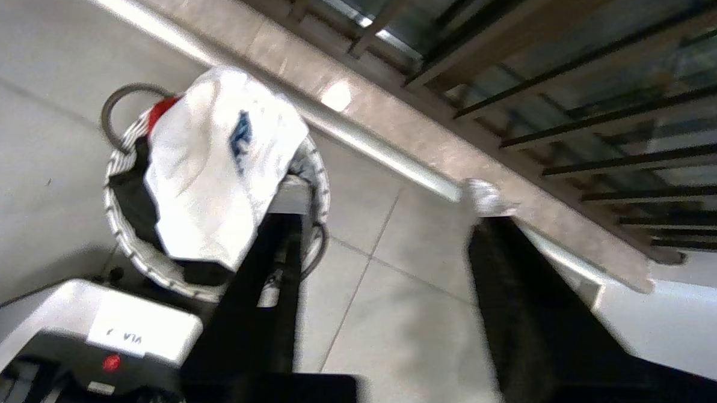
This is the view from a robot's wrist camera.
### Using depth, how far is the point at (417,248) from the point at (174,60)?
Estimated: 84.8 centimetres.

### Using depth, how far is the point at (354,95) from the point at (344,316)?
Estimated: 65.5 centimetres.

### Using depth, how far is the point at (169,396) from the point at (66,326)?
Estimated: 23.1 centimetres.

